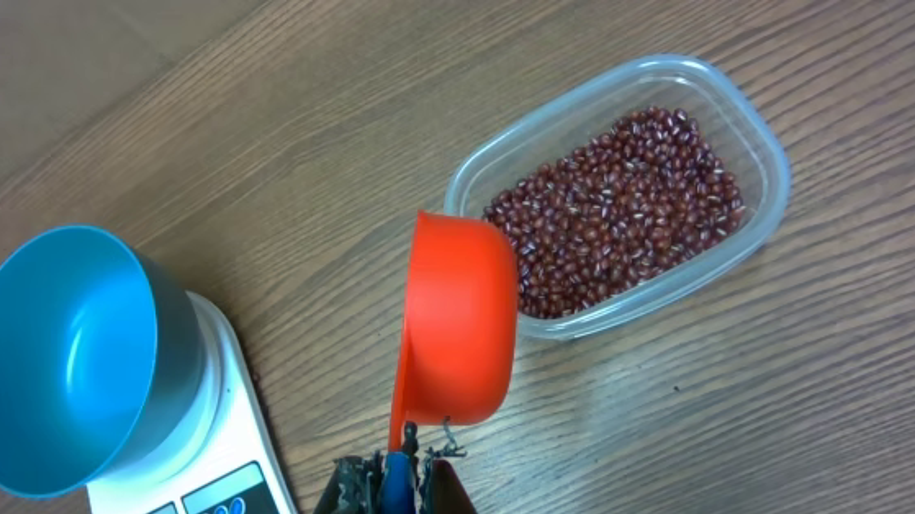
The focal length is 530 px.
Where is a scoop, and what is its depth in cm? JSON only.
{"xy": [459, 308], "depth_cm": 12.7}
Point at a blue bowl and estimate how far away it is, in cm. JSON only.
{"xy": [81, 354], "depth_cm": 39.6}
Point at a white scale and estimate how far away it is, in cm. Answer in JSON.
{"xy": [193, 509], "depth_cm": 36.5}
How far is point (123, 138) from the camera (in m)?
0.496
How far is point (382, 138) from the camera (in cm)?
40.4
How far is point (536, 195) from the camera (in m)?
0.314
